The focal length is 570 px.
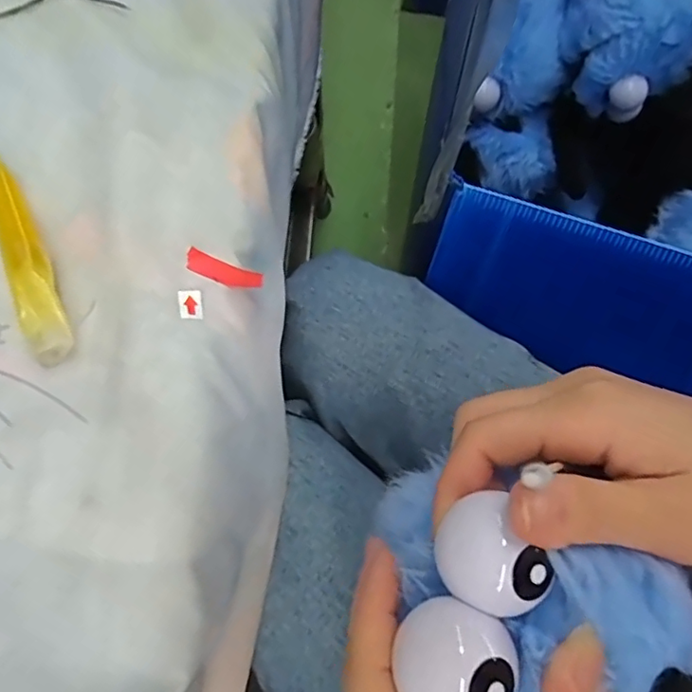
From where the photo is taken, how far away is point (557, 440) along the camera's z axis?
0.179 metres

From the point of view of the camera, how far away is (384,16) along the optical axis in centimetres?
137.5

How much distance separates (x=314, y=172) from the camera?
3.047 feet

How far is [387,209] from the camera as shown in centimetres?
113.5

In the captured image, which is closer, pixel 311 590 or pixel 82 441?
pixel 82 441

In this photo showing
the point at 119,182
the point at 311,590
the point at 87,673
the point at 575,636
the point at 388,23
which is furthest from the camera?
the point at 388,23

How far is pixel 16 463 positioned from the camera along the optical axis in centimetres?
19.8

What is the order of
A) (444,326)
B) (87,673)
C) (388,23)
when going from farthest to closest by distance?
(388,23), (444,326), (87,673)

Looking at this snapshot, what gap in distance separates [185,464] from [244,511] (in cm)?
4.5

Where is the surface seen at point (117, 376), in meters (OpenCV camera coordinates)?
(-0.083, 0.011, 0.208)

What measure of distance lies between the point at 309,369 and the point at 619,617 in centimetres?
21.5

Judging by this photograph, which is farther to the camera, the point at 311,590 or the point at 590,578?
the point at 311,590

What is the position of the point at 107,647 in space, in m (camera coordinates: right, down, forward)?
(-0.075, 0.095, 0.180)

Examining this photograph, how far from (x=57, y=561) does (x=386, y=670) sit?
4.36 inches

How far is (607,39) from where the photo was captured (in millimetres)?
542

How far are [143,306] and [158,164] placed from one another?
0.065 metres

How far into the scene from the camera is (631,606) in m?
0.159

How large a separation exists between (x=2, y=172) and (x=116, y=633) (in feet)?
0.595

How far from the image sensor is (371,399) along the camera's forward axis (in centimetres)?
32.4

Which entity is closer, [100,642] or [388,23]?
[100,642]

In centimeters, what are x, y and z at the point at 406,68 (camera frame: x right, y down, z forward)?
(12.2, -56.0, 115.2)

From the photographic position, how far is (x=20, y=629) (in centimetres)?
17.9

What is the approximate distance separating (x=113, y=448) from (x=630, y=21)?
57.8 cm
